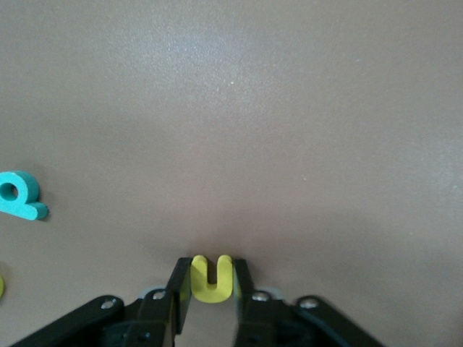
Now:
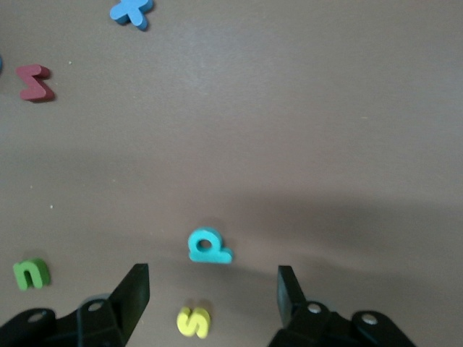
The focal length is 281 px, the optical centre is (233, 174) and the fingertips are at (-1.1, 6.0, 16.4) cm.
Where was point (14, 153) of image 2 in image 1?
out of view
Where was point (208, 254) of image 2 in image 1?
[11, 203]
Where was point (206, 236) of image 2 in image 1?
[14, 181]
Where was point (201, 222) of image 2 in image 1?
[19, 165]
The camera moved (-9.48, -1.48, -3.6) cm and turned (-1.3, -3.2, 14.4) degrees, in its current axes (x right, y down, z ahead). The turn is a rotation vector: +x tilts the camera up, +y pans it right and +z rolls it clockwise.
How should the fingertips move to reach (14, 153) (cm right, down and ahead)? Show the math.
Same point in image 1: out of view, so can't triangulate
Depth ~ 22.6 cm
Right of the camera ~ -17.8 cm
Down from the camera ~ -1.7 cm
Offset = (right, down, depth) - fingertips = (-17.8, -1.7, 22.6) - (-1.1, 6.0, 16.4) = (-16.7, -7.7, 6.2) cm
Between the fingers? no
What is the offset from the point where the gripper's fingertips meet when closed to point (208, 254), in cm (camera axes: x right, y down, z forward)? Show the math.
Same point in image 1: (11, 203)
Lens distortion: small
With the camera's turn undone = (11, 203) rotated by (1.3, 3.2, -14.4) degrees = (49, 246)
Parallax in x = 49 - 208 = -159 px
Pixels from centre = 49 - 233 = -184 px
Depth = (focal length * move right - pixels from centre * move ahead) / parallax = (281 * (-9.48) - (-184) * (-3.6)) / (-159) = (-2663.88 - 662.4) / (-159) = -3326.28 / (-159) = 20.9 cm
Right of the camera = (x - centre x) * depth / focal length = (208 - 233) * 20.9 / 281 = -1.9 cm
Down from the camera = (y - centre y) * depth / focal length = (254 - 174) * 20.9 / 281 = 6.0 cm
Offset = (right, down, depth) - fingertips = (-1.9, 6.0, 20.9) - (-1.1, 6.0, 16.4) = (-0.8, 0.0, 4.5) cm
Between the fingers? no
